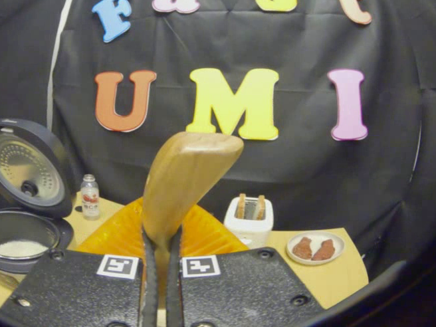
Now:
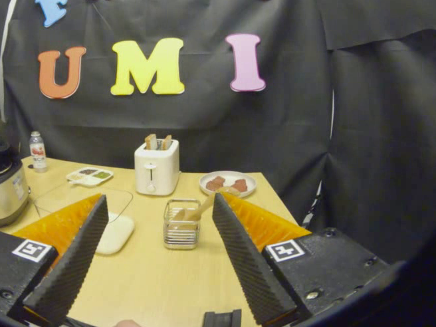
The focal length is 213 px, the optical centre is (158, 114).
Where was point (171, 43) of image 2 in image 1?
[264, 75]
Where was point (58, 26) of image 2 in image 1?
[121, 43]
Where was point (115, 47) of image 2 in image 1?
[193, 75]
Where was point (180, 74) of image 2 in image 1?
[274, 116]
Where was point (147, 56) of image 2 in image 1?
[234, 90]
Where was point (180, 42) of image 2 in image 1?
[274, 74]
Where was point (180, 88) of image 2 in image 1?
[273, 134]
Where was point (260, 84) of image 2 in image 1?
[362, 132]
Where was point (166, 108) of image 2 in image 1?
[253, 156]
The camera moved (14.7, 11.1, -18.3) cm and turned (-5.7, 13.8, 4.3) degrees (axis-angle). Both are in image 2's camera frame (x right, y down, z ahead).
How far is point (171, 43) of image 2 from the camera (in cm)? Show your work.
Match in image 1: (264, 75)
Lens distortion: too large to triangulate
Depth by eye ≈ 97.6 cm
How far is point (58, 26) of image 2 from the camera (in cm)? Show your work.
Match in image 1: (121, 43)
Lens distortion: too large to triangulate
Depth by eye ≈ 103.8 cm
